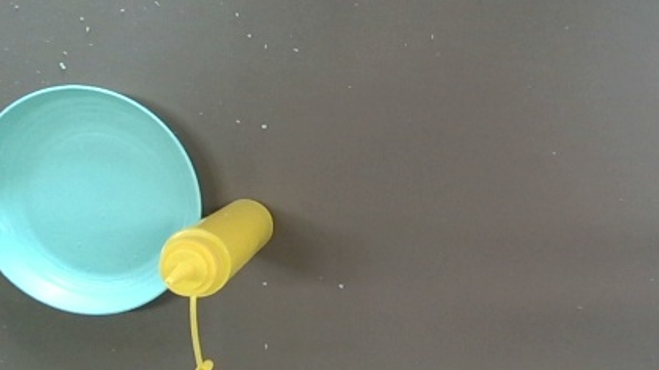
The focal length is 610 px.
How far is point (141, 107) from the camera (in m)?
0.499
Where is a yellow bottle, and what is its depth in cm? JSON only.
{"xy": [217, 248], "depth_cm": 40.2}
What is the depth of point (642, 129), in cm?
52.9
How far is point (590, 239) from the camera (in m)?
0.546
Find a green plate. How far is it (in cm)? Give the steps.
Location: (87, 198)
Edge pixels: (33, 297), (128, 99)
Apparent size = √((128 - 33)² + (297 - 99)²) = 220 px
Actual size ≈ 19.6 cm
Depth = focal length × actual size / apparent size = 610 × 19.6 / 220 = 54.3 cm
